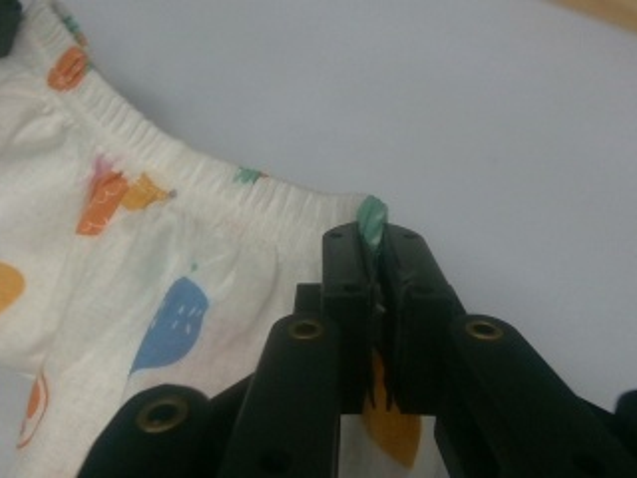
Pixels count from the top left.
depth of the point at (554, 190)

21 centimeters

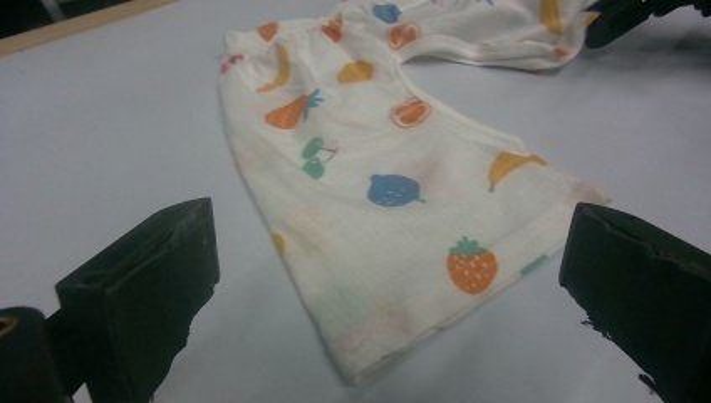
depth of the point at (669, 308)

6 centimeters

